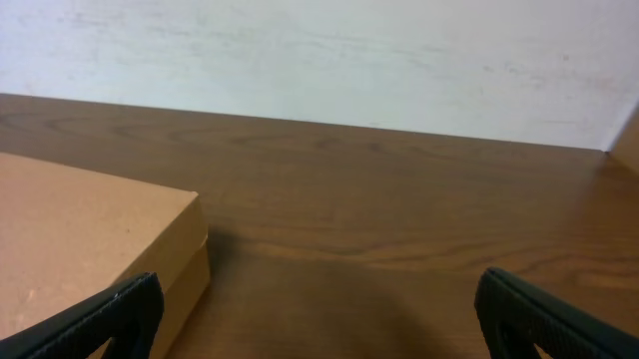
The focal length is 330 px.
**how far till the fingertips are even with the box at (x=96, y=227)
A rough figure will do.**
9 cm

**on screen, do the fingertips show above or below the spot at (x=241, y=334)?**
above

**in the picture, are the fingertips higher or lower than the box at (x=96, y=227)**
lower

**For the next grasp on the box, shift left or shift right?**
left

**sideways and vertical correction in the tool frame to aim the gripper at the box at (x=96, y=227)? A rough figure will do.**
left by 14 cm, then down by 4 cm

